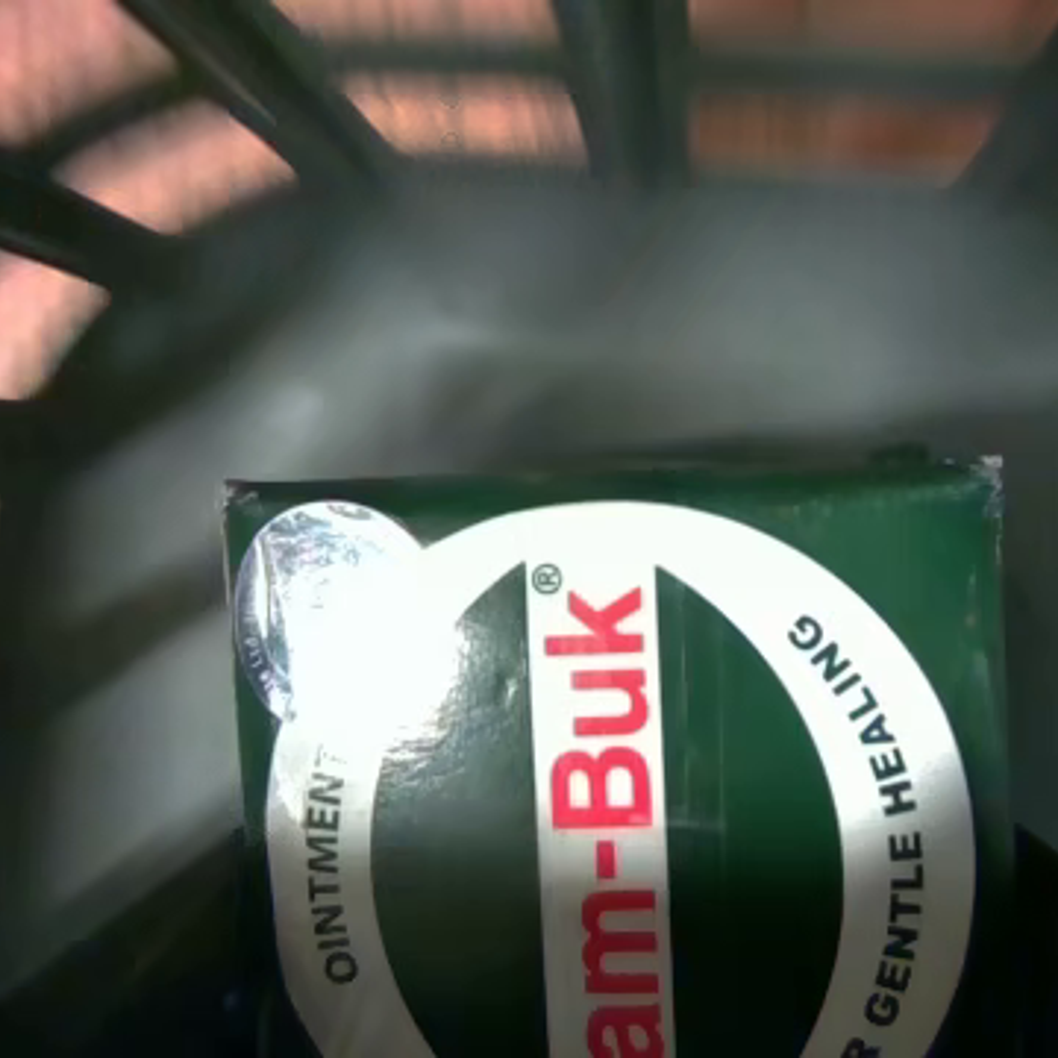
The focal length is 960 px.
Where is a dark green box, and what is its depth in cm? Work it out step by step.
Position in the image: (653, 853)
Endpoints: (242, 775), (1006, 755)
Span in the image = √((1006 − 242)² + (775 − 755)²) = 764 px
Real span ≈ 5.6 cm
Depth = focal length × real span ÷ span in the image = 960 × 5.6 ÷ 764 = 7.0 cm
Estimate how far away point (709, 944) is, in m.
0.07
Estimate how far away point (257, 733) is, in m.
0.07
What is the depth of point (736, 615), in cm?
6.9
